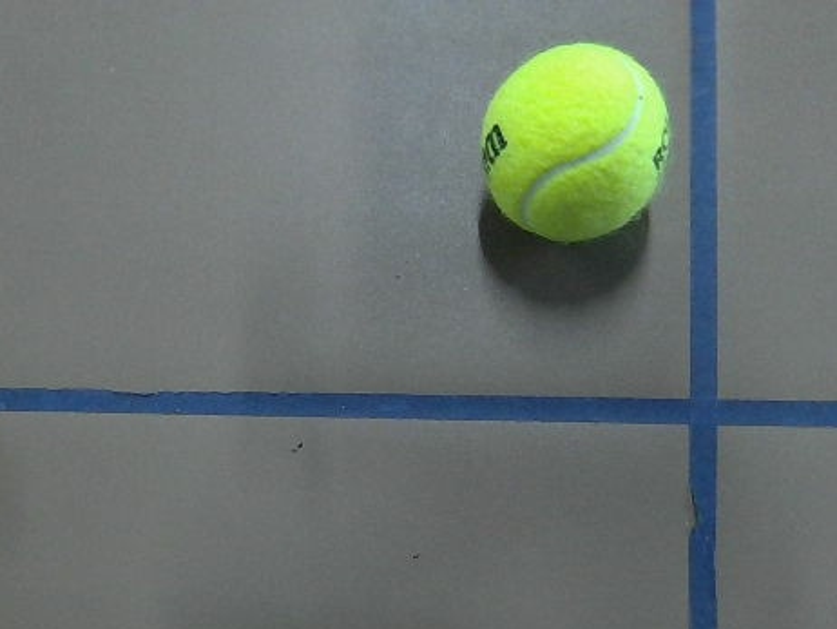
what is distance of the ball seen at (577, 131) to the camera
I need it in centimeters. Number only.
27.7
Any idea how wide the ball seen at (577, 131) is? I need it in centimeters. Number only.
6.3
